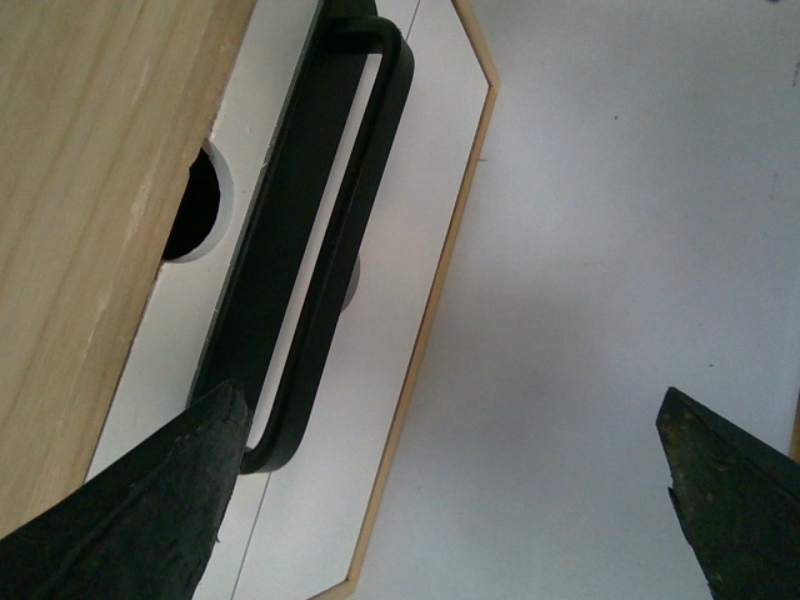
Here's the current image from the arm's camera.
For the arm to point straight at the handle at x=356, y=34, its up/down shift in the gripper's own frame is 63 mm up.
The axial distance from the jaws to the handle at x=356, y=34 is 118 mm.
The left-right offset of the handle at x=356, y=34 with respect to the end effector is 25 mm left.
